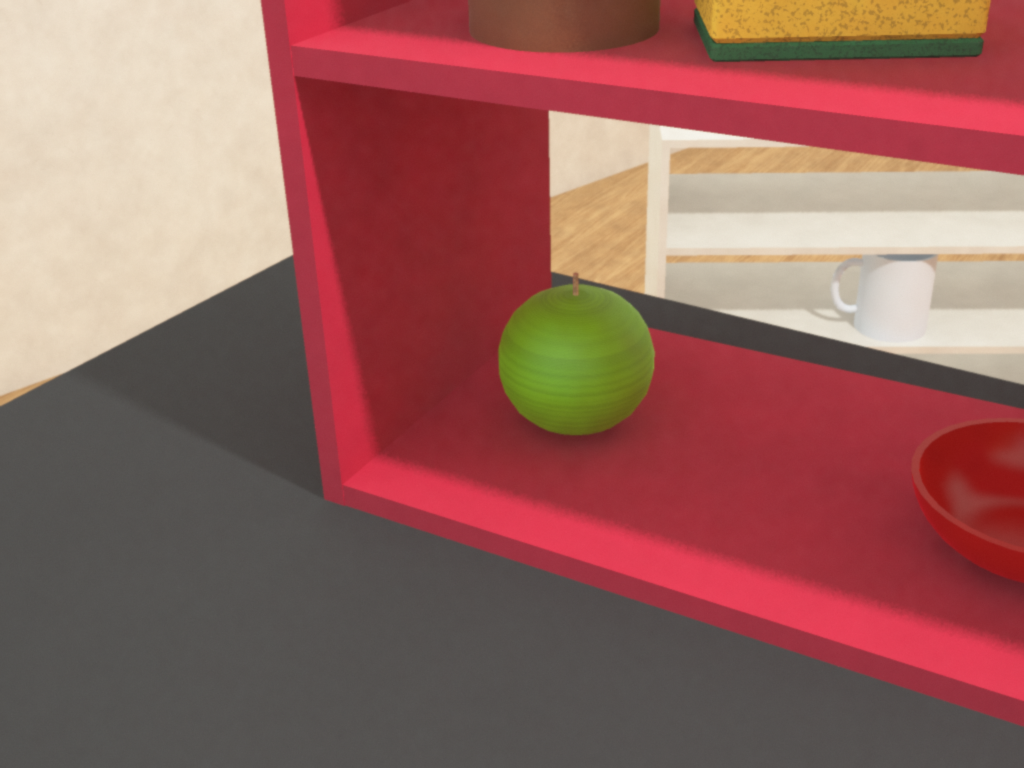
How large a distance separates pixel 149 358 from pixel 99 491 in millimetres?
129

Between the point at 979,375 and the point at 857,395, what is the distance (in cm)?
8.2

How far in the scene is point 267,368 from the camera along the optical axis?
0.649 metres

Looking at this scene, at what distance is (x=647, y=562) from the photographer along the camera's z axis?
47.7cm

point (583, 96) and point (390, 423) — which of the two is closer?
point (583, 96)

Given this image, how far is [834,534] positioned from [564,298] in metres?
0.154

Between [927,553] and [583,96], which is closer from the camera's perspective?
[583,96]

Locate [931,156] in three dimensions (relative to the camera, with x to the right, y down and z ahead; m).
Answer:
(0.119, -0.064, 0.340)

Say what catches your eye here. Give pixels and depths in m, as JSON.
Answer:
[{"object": "sponge", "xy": [840, 29], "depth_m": 0.391}]

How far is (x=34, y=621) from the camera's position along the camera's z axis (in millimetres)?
473

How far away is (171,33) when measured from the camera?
2.311m

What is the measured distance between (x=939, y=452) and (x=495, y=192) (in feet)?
0.795

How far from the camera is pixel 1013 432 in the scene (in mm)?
504

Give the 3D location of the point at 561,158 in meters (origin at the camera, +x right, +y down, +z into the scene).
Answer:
(0.130, -0.593, 3.159)

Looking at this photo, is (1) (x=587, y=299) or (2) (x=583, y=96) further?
(1) (x=587, y=299)

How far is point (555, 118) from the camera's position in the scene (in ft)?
10.143

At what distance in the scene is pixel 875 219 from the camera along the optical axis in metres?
1.536

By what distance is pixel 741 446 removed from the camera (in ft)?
1.798
